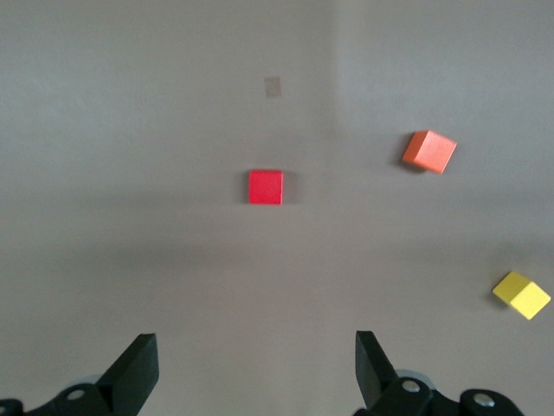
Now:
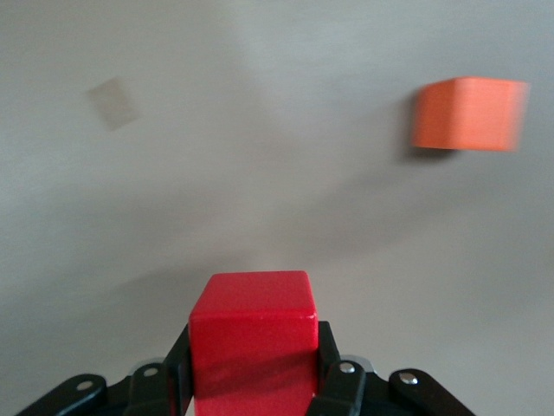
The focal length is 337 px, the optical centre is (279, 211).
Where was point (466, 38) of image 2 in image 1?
[446, 116]
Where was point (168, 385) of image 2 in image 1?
on the gripper
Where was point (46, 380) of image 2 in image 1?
[188, 197]
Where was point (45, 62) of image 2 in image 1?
[254, 62]
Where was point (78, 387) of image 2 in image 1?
on the gripper
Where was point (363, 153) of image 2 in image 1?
[374, 152]
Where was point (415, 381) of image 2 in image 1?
on the gripper
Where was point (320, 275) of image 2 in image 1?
[331, 204]
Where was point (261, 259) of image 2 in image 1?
[306, 183]
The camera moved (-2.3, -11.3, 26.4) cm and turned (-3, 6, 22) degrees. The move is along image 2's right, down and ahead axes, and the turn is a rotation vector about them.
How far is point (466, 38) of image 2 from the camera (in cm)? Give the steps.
In image 1: (446, 116)
Lens distortion: small
Corrected for the turn = (446, 116) rotated by (3, -6, -22) degrees = (359, 53)
Shift in x = 359 - 466 = -107 px
Pixels from centre = 359 - 279 = 80 px
Depth = (focal length · move right - pixels from centre · move ahead) / shift = (337 · (-2.3) - 80 · 26.4) / (-107) = (-775.1 - 2112) / (-107) = -2887.1 / (-107) = 27.0 cm
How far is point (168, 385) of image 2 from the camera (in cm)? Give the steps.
In image 1: it moves with the camera, so can't triangulate
Depth ≈ 10.8 cm
